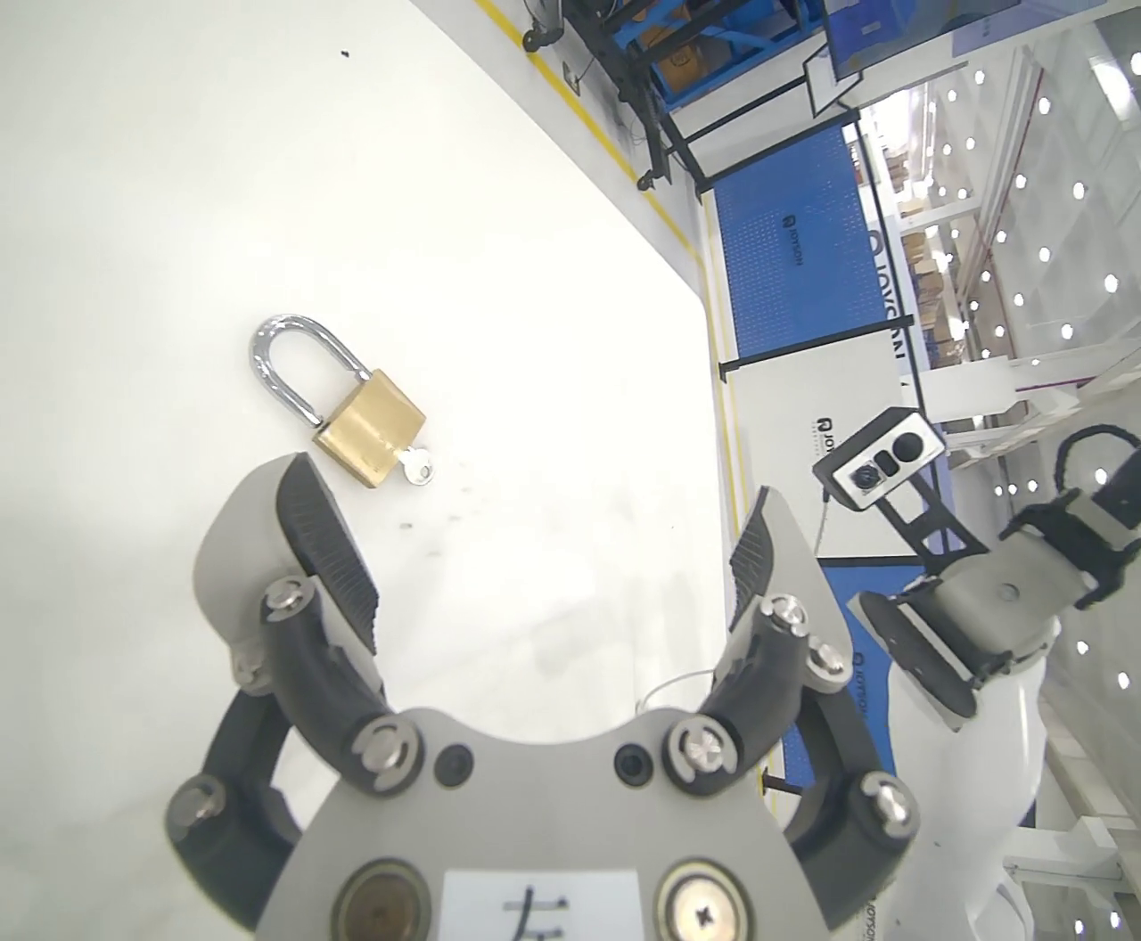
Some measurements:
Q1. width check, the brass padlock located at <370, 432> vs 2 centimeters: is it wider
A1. Yep

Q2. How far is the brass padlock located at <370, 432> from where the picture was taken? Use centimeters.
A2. 19.4 centimeters

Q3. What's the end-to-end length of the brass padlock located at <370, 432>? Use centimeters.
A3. 10.0 centimeters

